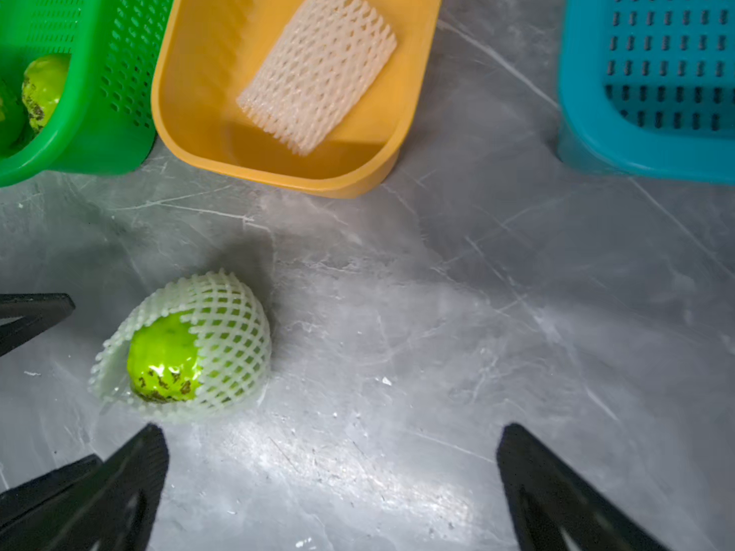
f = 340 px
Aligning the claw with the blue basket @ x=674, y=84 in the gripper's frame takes 21 cm right and 8 cm up.
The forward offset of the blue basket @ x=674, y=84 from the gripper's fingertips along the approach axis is 16 cm.
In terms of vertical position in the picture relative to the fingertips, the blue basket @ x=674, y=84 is further up.
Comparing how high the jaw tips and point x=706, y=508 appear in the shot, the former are higher.
